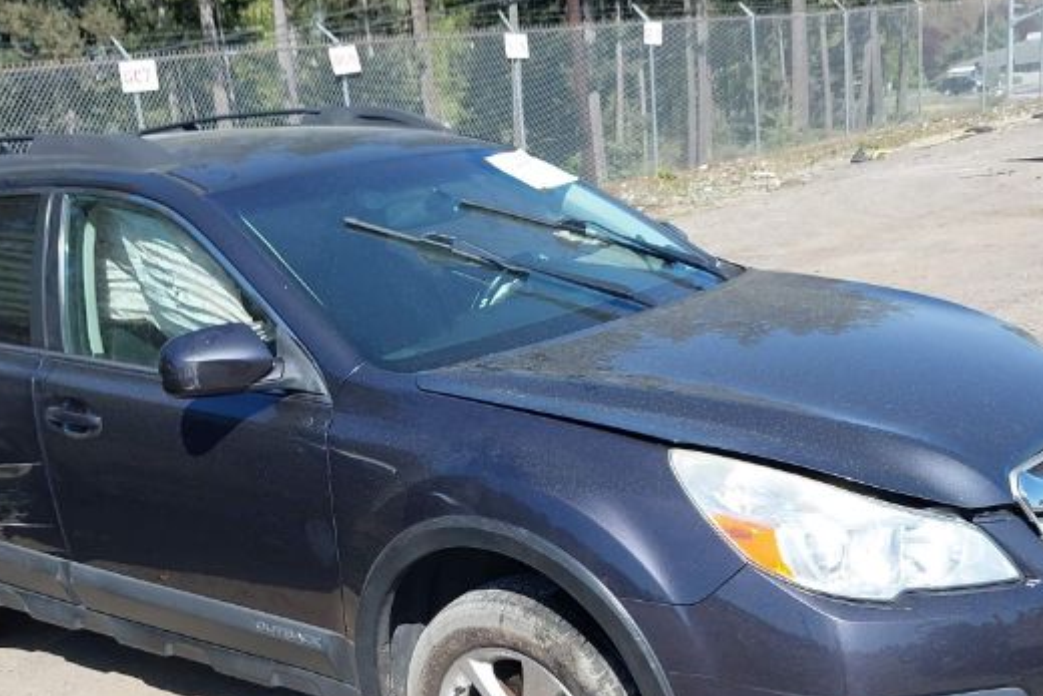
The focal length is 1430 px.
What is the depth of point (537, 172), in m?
4.680
